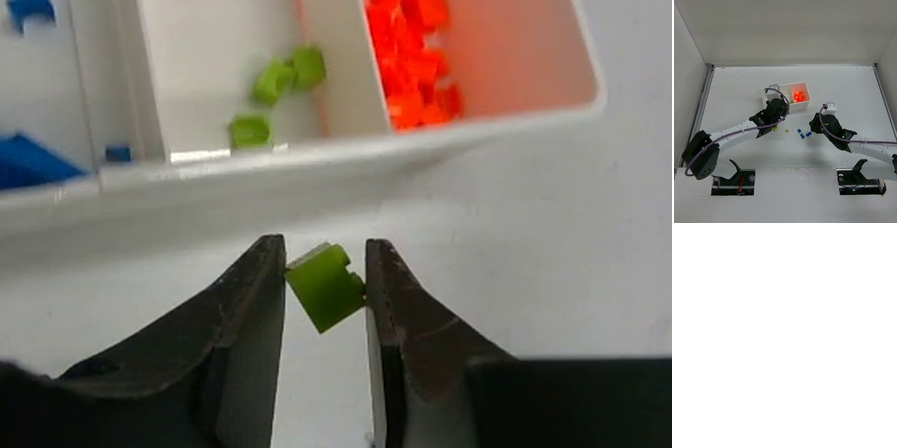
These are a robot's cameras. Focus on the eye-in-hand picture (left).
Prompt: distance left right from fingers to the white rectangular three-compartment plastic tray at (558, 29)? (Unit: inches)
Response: 3.6 inches right

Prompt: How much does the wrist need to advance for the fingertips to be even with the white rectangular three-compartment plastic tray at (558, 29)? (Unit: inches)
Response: 5.6 inches

